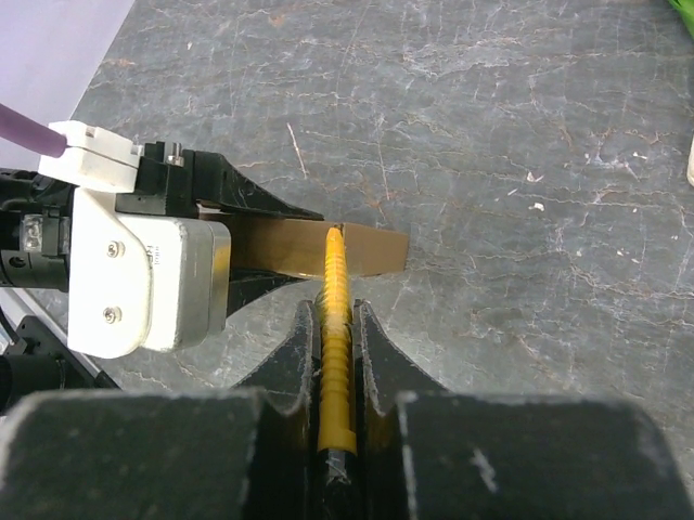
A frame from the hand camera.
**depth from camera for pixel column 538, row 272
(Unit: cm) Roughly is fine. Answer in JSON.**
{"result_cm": 32}

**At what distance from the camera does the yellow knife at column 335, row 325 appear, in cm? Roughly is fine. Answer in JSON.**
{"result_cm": 13}

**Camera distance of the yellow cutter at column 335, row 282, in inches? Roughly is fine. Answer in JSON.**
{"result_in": 6}

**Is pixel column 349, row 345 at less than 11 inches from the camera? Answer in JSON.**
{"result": true}

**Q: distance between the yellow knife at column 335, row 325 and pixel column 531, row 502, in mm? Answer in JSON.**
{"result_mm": 93}

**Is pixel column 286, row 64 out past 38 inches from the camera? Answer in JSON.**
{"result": false}

